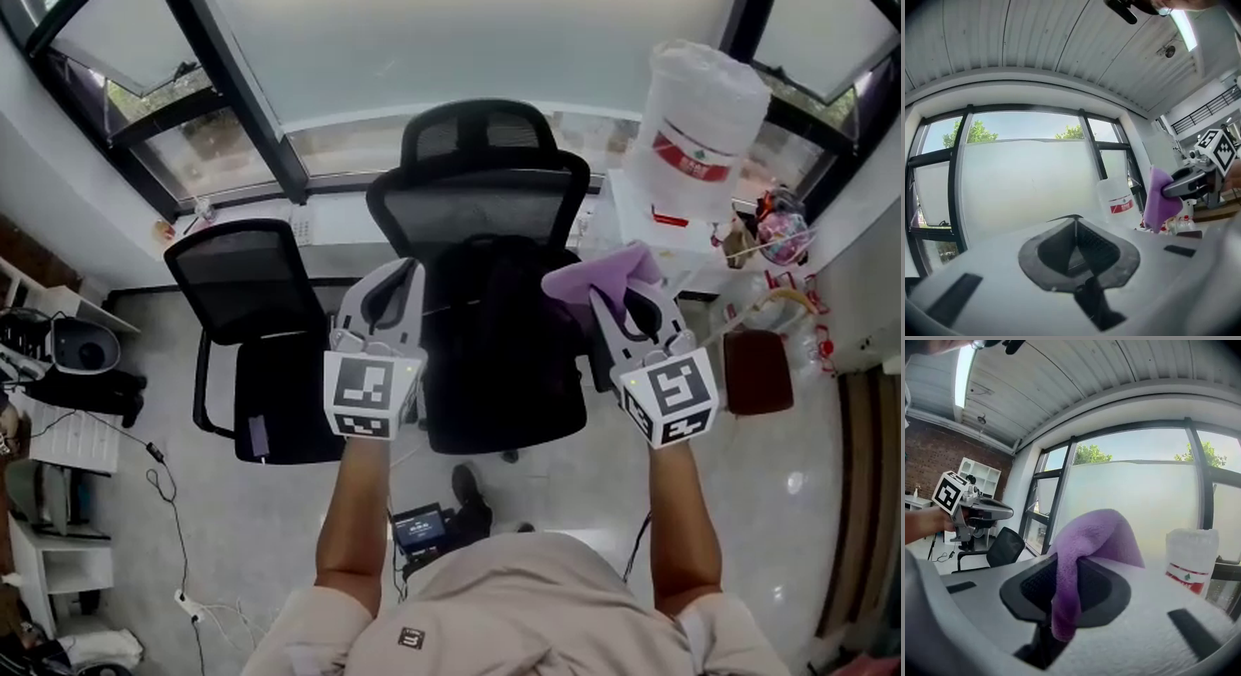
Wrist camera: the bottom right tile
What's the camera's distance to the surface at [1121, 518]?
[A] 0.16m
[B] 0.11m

B

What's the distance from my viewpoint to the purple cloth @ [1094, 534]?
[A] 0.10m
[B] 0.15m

A

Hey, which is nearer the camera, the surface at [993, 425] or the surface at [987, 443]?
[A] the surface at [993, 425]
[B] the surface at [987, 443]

A

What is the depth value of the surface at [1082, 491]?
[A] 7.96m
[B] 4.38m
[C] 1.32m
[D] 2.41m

C

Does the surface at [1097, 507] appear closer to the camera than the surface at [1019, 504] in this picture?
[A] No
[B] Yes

B

